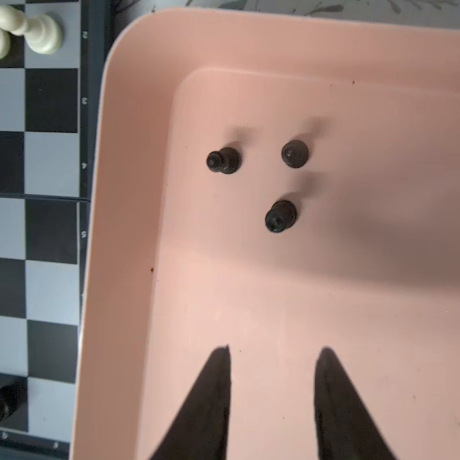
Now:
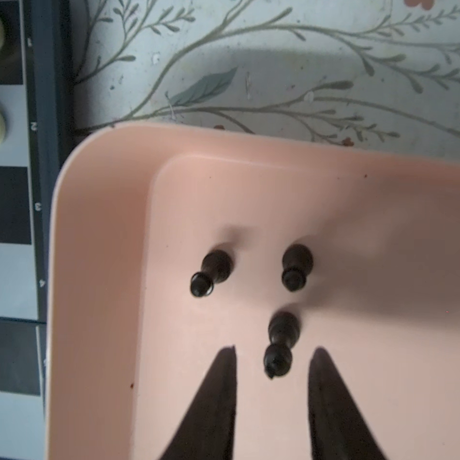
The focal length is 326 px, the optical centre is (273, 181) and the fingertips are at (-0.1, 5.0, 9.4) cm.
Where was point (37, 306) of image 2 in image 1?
[79, 185]
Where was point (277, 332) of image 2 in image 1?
[279, 206]
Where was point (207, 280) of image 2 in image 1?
[222, 159]
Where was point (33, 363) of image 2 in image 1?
[72, 234]
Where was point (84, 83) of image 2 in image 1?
[123, 12]
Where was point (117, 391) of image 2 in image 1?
[140, 267]
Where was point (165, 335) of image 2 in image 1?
[182, 225]
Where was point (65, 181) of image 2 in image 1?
[114, 58]
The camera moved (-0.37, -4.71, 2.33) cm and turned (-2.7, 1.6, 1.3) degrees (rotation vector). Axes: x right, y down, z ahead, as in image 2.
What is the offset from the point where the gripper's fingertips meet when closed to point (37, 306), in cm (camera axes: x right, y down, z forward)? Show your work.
In image 1: (79, 185)
Lens distortion: small
Corrected for the turn = (79, 185) rotated by (2.7, -1.6, -1.3) degrees = (66, 174)
Parallax in y = 174 − 306 = -132 px
Pixels from centre = 174 − 181 = -7 px
Depth = (focal length × move down − pixels from centre × move ahead) / parallax = (326 × (-4.71) − (-7) × 2.33) / (-132) = (-1535.46 − (-16.31)) / (-132) = -1519.15 / (-132) = 11.5 cm
Right of the camera ≈ -8.3 cm
Down from the camera ≈ 4.2 cm
Offset = (right, down, depth) − fingertips = (-8.3, 4.2, 11.5) − (-0.1, 5.0, 9.4) = (-8.2, -0.8, 2.1) cm
Would the fingertips close on that exact spot? no
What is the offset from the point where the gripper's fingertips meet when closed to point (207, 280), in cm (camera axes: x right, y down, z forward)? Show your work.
In image 1: (222, 159)
Lens distortion: small
Corrected for the turn = (222, 159) rotated by (2.7, -1.6, -1.3) degrees = (212, 145)
Parallax in y = 145 − 280 = -135 px
Pixels from centre = 145 − 181 = -36 px
Depth = (focal length × move down − pixels from centre × move ahead) / parallax = (326 × (-4.71) − (-36) × 2.33) / (-135) = (-1535.46 − (-83.88)) / (-135) = -1451.58 / (-135) = 10.8 cm
Right of the camera ≈ -2.2 cm
Down from the camera ≈ 3.1 cm
Offset = (right, down, depth) − fingertips = (-2.2, 3.1, 10.8) − (-0.1, 5.0, 9.4) = (-2.1, -1.9, 1.4) cm
Would the fingertips close on that exact spot? no
